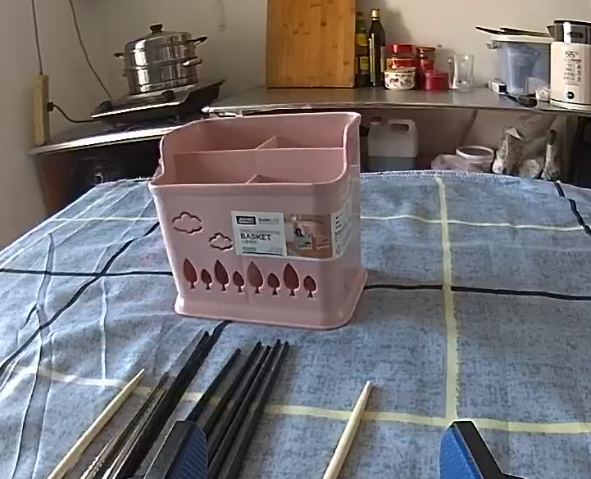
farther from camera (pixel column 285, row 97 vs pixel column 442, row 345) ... pixel column 285, row 97
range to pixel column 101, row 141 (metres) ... 1.4
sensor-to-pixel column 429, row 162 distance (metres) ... 1.7
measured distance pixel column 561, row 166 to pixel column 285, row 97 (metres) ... 0.9
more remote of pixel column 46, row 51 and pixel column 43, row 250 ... pixel column 46, row 51
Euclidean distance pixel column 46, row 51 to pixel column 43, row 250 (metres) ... 1.3
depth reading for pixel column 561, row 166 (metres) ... 1.5
